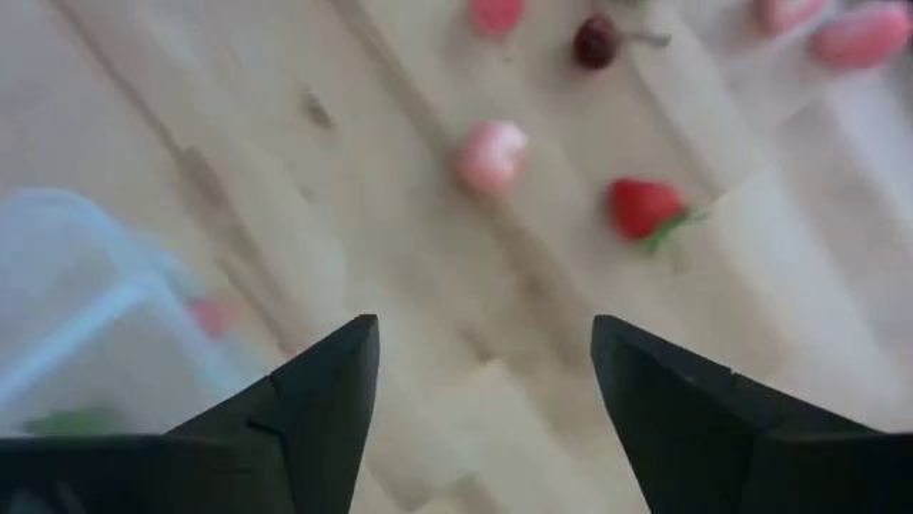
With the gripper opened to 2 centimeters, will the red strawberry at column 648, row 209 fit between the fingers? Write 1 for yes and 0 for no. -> 0
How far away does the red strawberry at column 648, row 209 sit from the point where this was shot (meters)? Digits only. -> 0.232
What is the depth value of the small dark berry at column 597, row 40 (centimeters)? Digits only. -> 22.9
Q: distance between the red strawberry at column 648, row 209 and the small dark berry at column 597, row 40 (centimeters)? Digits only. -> 8.8
